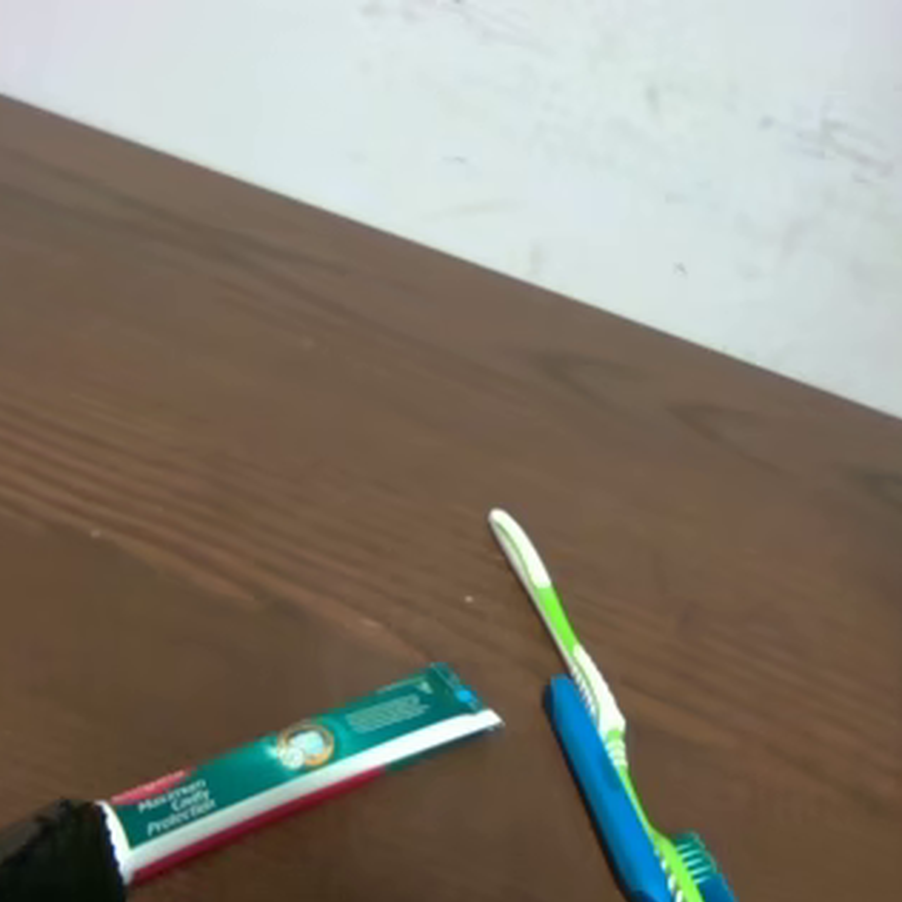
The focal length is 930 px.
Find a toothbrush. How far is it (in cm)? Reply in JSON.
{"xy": [695, 883], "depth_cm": 27.2}
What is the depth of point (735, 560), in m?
0.43
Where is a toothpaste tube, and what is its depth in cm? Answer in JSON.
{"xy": [181, 814], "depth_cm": 23.1}
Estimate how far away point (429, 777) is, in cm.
28.7
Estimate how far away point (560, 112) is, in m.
0.54
